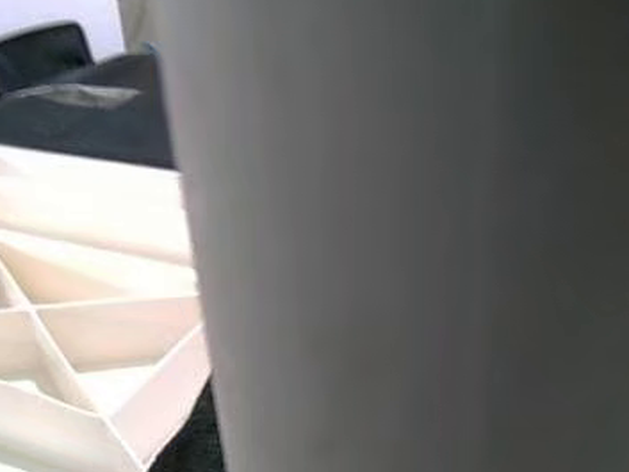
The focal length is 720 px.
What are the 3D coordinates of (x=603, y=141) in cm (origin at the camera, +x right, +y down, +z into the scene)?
(1.8, -0.6, 4.5)

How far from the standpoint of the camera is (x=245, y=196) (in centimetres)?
5.4

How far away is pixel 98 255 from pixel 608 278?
40.5 centimetres

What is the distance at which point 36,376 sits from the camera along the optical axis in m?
0.342

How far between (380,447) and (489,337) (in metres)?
0.013

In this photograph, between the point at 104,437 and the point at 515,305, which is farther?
the point at 104,437

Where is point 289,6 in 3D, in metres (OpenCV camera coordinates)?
(-0.001, -0.015, 0.048)

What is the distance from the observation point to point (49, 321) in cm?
34.0

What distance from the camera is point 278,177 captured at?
5.1 cm

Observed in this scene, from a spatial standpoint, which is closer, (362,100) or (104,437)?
(362,100)

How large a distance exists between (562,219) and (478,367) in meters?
0.012

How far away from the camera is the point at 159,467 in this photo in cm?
7.5

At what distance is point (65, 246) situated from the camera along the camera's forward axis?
17.61 inches

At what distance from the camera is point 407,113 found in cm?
4.7

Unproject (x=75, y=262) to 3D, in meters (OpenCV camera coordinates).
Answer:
(-0.128, 0.015, 0.405)

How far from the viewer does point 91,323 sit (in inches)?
13.56

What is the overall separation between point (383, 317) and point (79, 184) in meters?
0.479

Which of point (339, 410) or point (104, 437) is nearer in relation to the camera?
point (339, 410)

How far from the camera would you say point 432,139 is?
47mm
